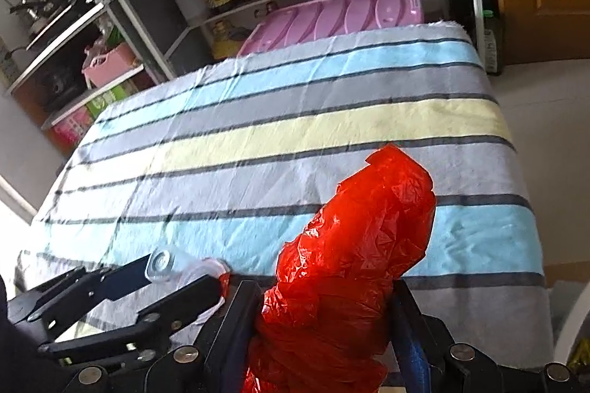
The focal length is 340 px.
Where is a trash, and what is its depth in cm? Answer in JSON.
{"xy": [314, 374], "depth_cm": 9.5}
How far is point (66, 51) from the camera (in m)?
0.909
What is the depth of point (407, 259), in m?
0.112
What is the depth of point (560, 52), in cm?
90.6
